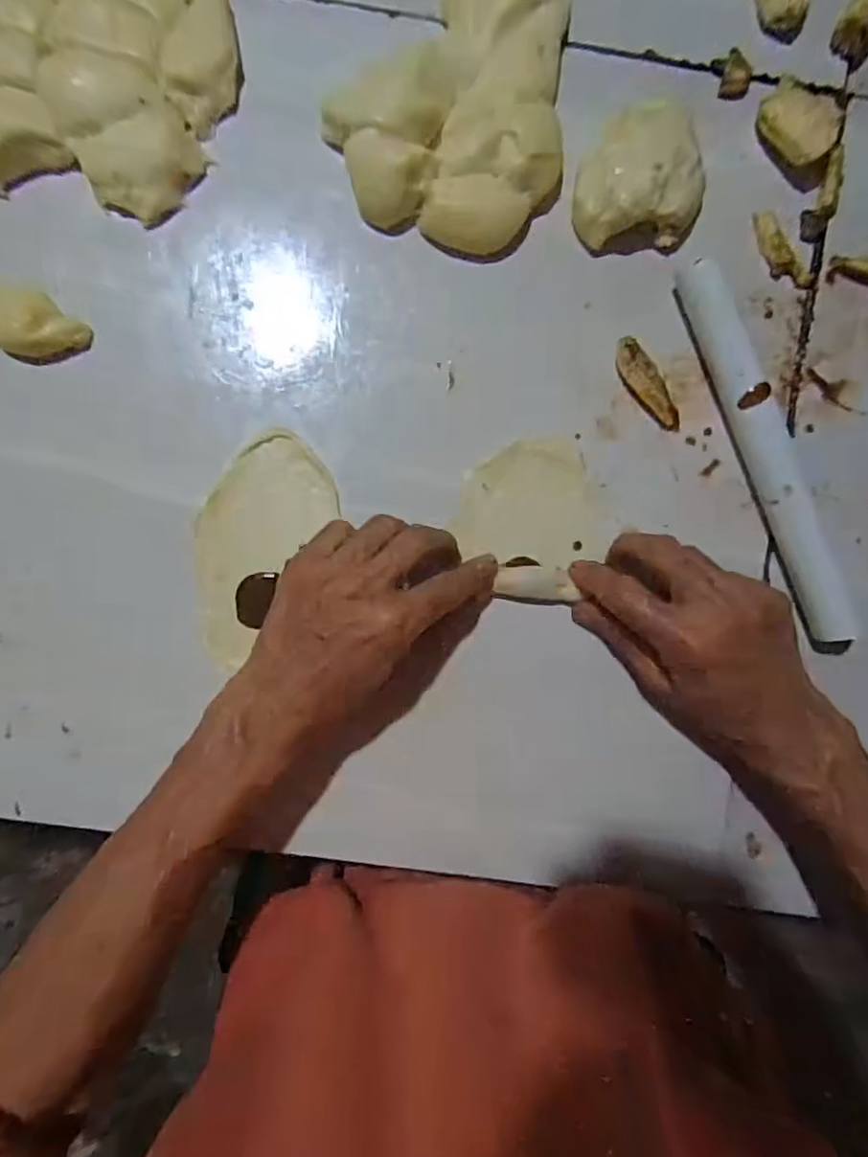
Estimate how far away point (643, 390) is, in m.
0.36
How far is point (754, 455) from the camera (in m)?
0.34
